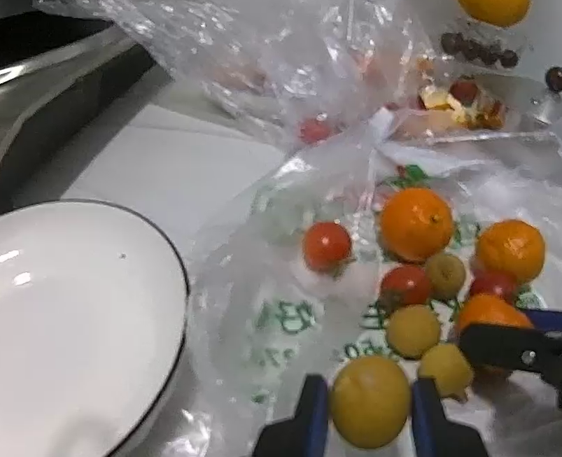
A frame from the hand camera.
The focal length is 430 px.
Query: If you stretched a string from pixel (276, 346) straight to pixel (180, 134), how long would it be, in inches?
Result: Roughly 9.8 in in a straight line.
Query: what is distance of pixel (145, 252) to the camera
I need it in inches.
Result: 8.6 in, roughly.
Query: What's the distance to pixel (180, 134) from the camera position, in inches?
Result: Pixel (180, 134) sits about 15.0 in away.
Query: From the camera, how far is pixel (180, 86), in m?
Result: 0.486 m, roughly.
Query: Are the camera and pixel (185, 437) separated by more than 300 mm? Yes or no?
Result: No
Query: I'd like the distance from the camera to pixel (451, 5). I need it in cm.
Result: Roughly 55.7 cm from the viewpoint.
